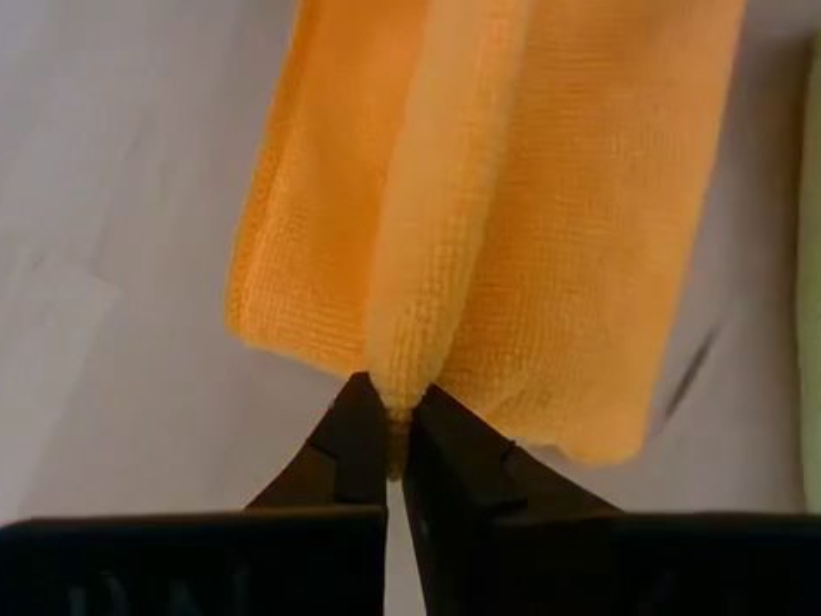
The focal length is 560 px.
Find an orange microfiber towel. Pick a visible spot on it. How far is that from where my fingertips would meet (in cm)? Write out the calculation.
Where the fingertips would meet: at (391, 409), depth: about 11.0 cm
Orange microfiber towel: at (466, 233), depth: about 10.4 cm
Forward = object depth - fingertip depth = 10.4 - 11.0 = -0.6 cm
Right of the fingertips: about 1.4 cm
Down from the fingertips: about -3.4 cm
Distance = sqrt(forward^2 + right^2 + down^2) = sqrt((-0.6)^2 + 1.4^2 + (-3.4)^2) = 3.7 cm
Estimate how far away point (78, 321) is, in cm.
15.6
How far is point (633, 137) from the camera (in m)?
0.127
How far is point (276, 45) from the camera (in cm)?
15.7
